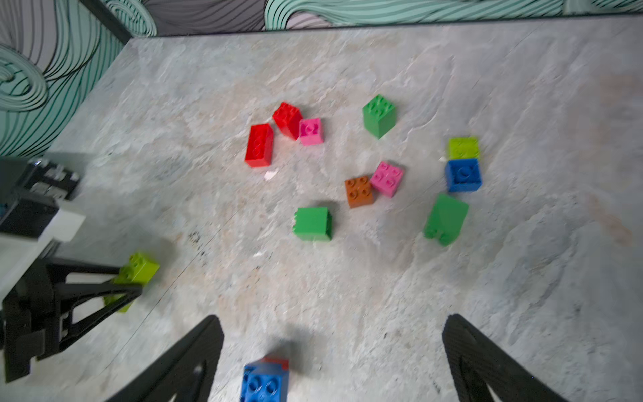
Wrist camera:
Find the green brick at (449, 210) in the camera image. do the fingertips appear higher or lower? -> Lower.
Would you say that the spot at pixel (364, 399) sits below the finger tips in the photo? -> Yes.
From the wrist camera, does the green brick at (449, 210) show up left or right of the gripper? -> Right.
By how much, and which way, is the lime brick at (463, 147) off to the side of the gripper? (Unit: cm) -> Right 17.1 cm.
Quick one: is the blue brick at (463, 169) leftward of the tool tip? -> No.
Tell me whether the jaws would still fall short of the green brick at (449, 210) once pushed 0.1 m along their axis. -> Yes.
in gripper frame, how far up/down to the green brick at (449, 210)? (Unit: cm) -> Down 3.4 cm.
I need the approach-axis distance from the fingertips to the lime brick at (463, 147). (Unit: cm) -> 22.5 cm.
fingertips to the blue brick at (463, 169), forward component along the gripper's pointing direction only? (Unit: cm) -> 20.2 cm.
